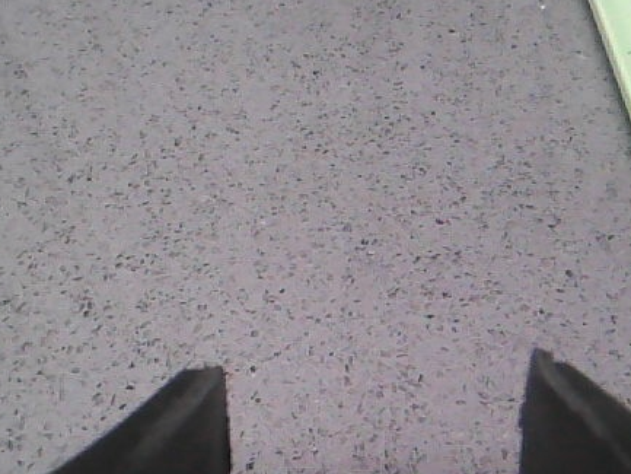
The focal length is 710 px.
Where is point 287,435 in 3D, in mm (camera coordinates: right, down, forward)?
(-9, 64, 233)

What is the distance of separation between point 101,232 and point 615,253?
200mm

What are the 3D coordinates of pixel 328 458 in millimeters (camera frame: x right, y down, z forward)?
(4, 71, 228)

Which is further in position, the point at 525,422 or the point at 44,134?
the point at 44,134

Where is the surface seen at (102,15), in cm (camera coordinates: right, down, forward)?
(-10.4, -10.9, 36.4)

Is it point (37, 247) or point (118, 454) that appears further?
point (37, 247)

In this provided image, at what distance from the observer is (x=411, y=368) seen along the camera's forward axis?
24.5cm

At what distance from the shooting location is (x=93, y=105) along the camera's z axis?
327mm

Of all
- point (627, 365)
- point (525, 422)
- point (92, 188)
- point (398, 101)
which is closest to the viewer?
point (525, 422)

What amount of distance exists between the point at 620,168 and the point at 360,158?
0.110 meters

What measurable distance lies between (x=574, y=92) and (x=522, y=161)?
52 millimetres

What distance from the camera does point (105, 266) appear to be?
277 mm

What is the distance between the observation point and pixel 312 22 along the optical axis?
0.357 meters

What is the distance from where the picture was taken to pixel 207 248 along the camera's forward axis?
0.279m

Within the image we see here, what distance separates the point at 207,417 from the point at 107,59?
275mm

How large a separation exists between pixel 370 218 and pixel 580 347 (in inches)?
3.69

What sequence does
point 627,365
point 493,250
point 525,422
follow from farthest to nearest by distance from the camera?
point 493,250
point 627,365
point 525,422

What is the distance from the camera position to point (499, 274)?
26.6 centimetres

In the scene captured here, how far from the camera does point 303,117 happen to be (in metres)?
0.319

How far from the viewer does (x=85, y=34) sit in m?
0.356

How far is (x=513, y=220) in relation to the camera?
28.1 cm

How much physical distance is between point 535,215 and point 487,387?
0.079m

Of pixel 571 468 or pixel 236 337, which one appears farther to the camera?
pixel 236 337
